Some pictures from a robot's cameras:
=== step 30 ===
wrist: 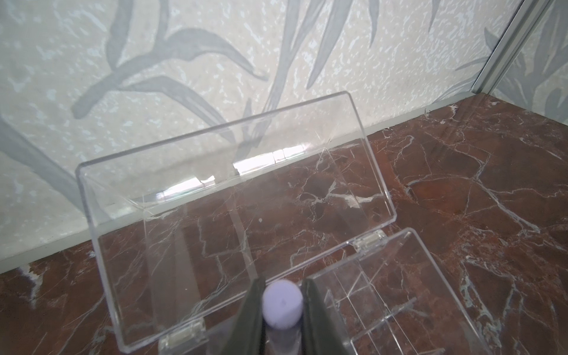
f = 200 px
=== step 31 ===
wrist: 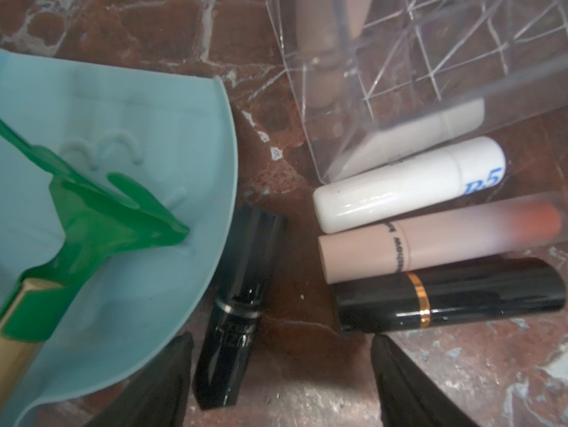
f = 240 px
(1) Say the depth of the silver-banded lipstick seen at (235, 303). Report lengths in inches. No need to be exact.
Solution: Depth: 4 in.
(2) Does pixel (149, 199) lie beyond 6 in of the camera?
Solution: no
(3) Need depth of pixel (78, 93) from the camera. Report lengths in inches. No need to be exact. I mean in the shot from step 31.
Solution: 4 in, roughly.
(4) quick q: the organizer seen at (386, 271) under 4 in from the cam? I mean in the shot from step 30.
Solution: no
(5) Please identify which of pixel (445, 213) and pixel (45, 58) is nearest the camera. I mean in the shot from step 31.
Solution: pixel (445, 213)
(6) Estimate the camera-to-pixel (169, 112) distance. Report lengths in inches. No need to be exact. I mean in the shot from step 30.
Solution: Its depth is about 10 in.
